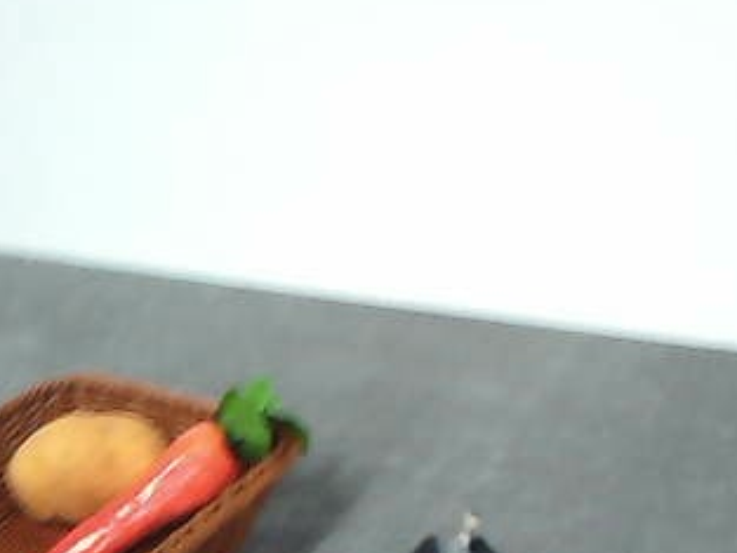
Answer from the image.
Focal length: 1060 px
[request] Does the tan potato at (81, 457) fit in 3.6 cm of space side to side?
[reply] no
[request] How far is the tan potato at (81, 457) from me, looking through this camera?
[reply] 58.3 cm
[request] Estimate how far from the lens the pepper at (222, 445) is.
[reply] 57.5 cm
